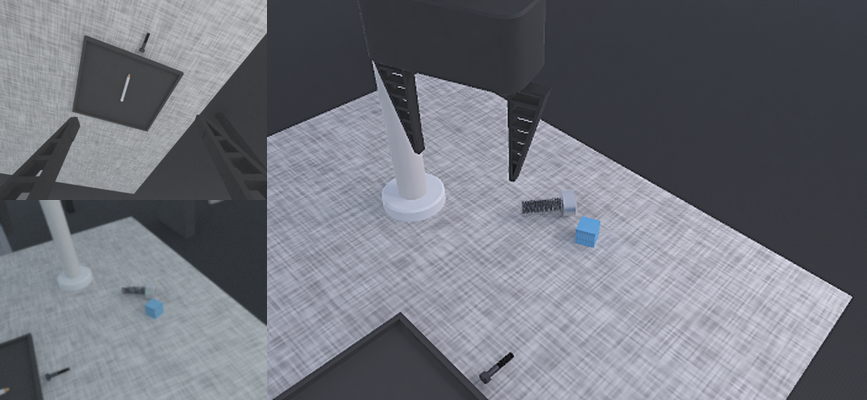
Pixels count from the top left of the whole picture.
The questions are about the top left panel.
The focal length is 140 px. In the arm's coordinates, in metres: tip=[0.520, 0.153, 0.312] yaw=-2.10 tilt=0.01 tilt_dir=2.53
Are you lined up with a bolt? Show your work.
Bolt: pixel (144, 43)
Going straight down, the gripper lands at: (134, 36)
Error right in the picture ≈ 0.022 m
Error up in the picture ≈ -0.012 m
Picture right, in the arm's axes = (cos(yaw), sin(yaw)) = (cos(-2.10), sin(-2.10)) = (-0.505, -0.863)
Picture up, in the arm's axes = (-sin(yaw), cos(yaw)) = (0.863, -0.505)
Move = error right · picture right + error up · picture up = 0.022 · (-0.505, -0.863) + (-0.012) · (0.863, -0.505) = (-0.021, -0.013) m
Goal = tip + move = (0.520, 0.153) + (-0.021, -0.013) = (0.499, 0.140) m
Distance to move = √((-0.021)² + (-0.013)²) = 0.025 m
Lined up (within 0.02 m)? 0.025 ≥ 0.02, so no
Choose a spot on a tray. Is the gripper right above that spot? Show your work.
Tray: pixel (110, 81)
Going straight down, the gripper lands at: (134, 36)
Error right in the picture ≈ -0.071 m
Error up in the picture ≈ -0.114 m
Picture right, in the arm's axes = (cos(yaw), sin(yaw)) = (cos(-2.10), sin(-2.10)) = (-0.505, -0.863)
Picture up, in the arm's axes = (-sin(yaw), cos(yaw)) = (0.863, -0.505)
Move = error right · picture right + error up · picture up = -0.071 · (-0.505, -0.863) + (-0.114) · (0.863, -0.505) = (-0.063, 0.119) m
Goal = tip + move = (0.520, 0.153) + (-0.063, 0.119) = (0.457, 0.272) m
Distance to move = √((-0.063)² + 0.119²) = 0.135 m
Lined up (within 0.02 m)? 0.135 ≥ 0.02, so no
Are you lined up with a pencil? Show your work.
Pencil: pixel (125, 87)
Going straight down, the gripper lands at: (134, 36)
Error right in the picture ≈ -0.030 m
Error up in the picture ≈ -0.130 m
Picture right, in the arm's axes = (cos(yaw), sin(yaw)) = (cos(-2.10), sin(-2.10)) = (-0.505, -0.863)
Picture up, in the arm's axes = (-sin(yaw), cos(yaw)) = (0.863, -0.505)
Move = error right · picture right + error up · picture up = -0.030 · (-0.505, -0.863) + (-0.130) · (0.863, -0.505) = (-0.097, 0.092) m
Goal = tip + move = (0.520, 0.153) + (-0.097, 0.092) = (0.423, 0.245) m
Distance to move = √((-0.097)² + 0.092²) = 0.134 m
Lined up (within 0.02 m)? 0.134 ≥ 0.02, so no
